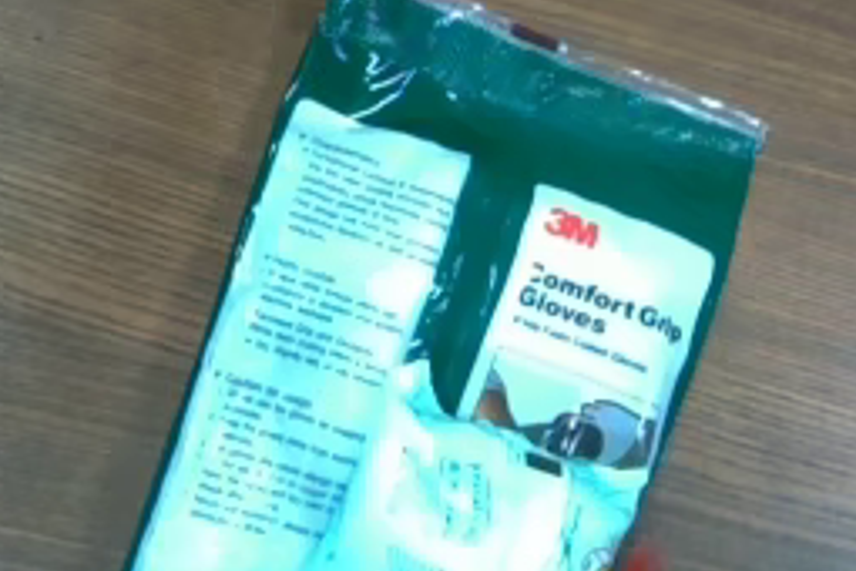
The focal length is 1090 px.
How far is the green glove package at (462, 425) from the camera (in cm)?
29.6
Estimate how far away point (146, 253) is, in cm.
30.4
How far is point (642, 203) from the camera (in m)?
0.312
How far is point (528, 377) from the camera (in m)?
0.298
